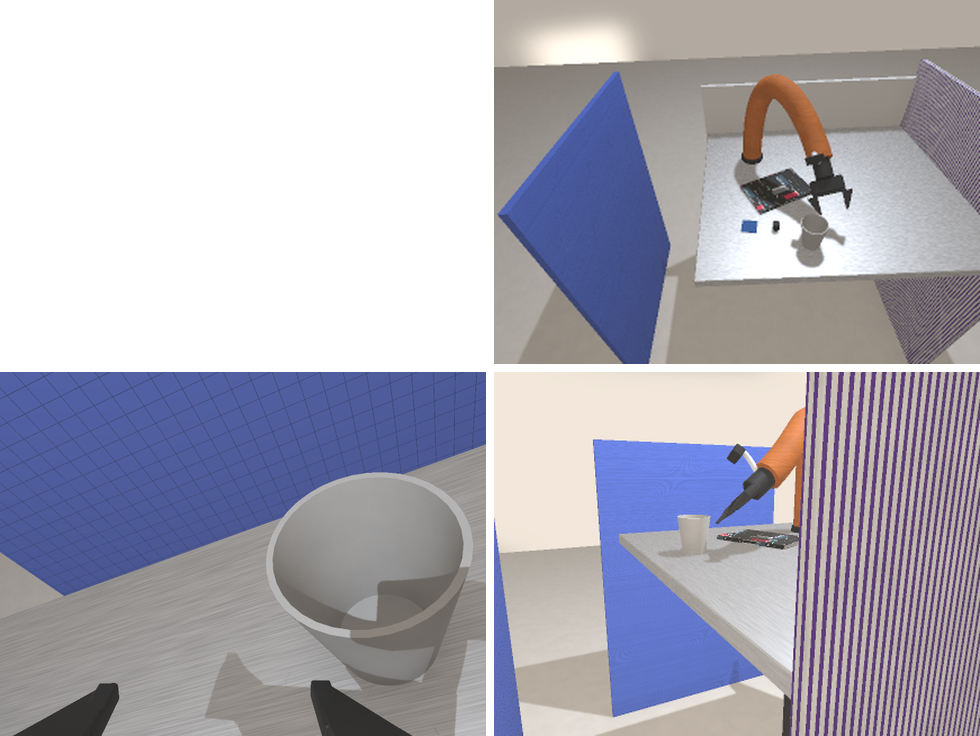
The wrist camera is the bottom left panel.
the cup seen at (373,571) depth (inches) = 8.9
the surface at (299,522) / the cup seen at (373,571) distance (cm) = 6.2
